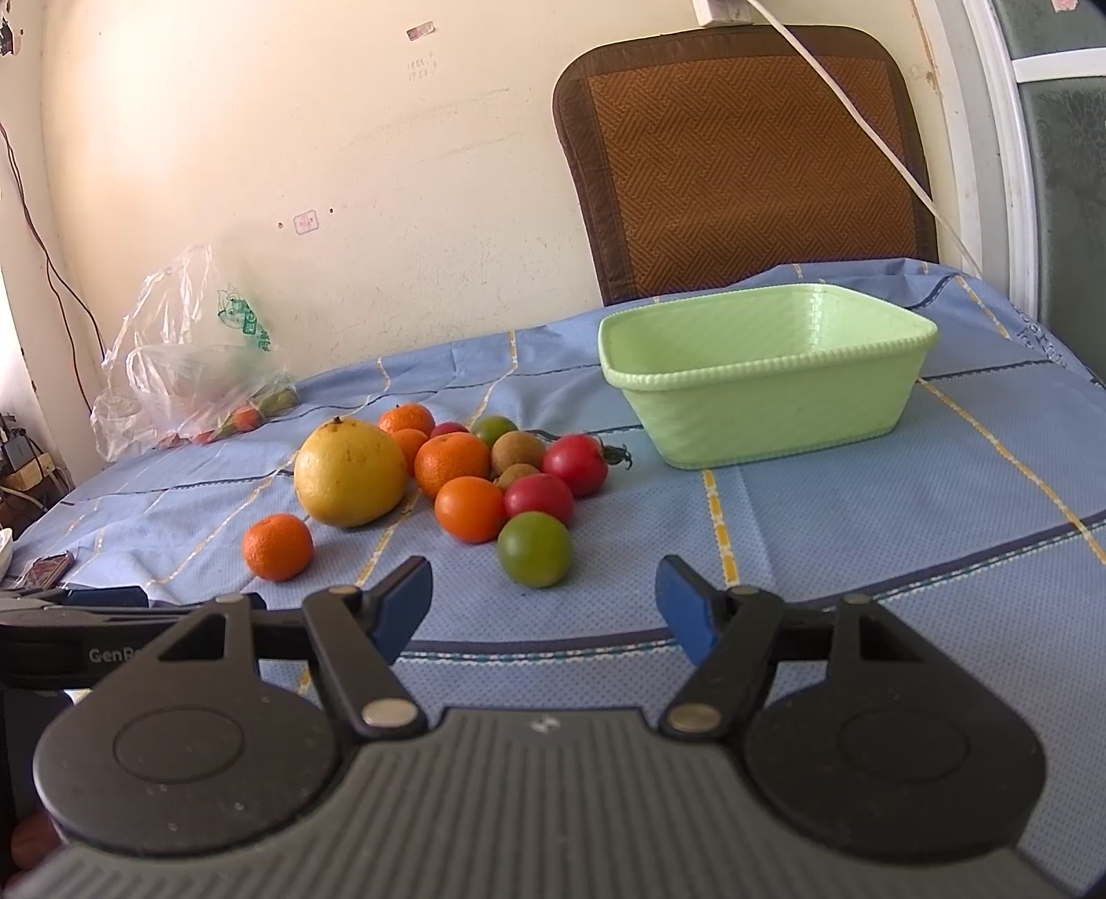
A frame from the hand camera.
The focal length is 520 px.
The green tomato near (536, 544) measures 3 cm across.
As for the large yellow fruit and the light green basket, the farther away is the large yellow fruit.
The Euclidean distance from the green tomato near (536, 544) to the large yellow fruit near (351, 469) measures 11 cm.
